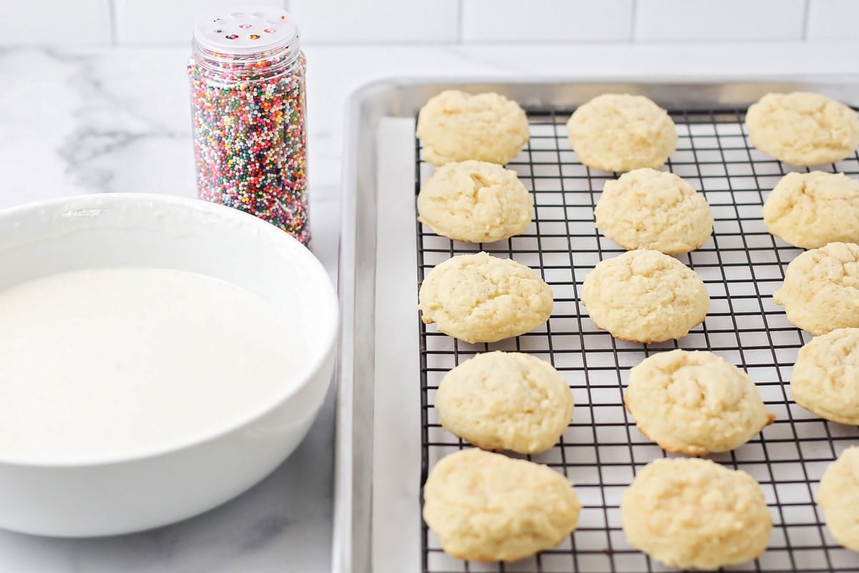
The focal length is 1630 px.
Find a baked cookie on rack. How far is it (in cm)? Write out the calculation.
Location: (497, 506)
Opposite edges: (424, 499), (578, 515)
Size in pixels = √((578 - 424)² + (515 - 499)²) = 155 px
Physical size ≈ 5.9 cm
Depth = focal length · physical size / size in pixels = 1630 · 5.9 / 155 = 62.0 cm
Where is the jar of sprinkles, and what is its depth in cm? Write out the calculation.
Location: (252, 116)
Opposite edges: (236, 9), (265, 219)
Size in pixels = √((265 - 236)² + (219 - 9)²) = 212 px
Physical size ≈ 9.5 cm
Depth = focal length · physical size / size in pixels = 1630 · 9.5 / 212 = 73.0 cm
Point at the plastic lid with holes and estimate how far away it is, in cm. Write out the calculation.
Location: (245, 30)
Opposite edges: (194, 34), (296, 26)
Size in pixels = √((296 - 194)² + (34 - 26)²) = 102 px
Physical size ≈ 4.5 cm
Depth = focal length · physical size / size in pixels = 1630 · 4.5 / 102 = 71.9 cm
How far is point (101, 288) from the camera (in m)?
0.689
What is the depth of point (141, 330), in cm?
66.0
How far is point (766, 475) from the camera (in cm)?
66.0
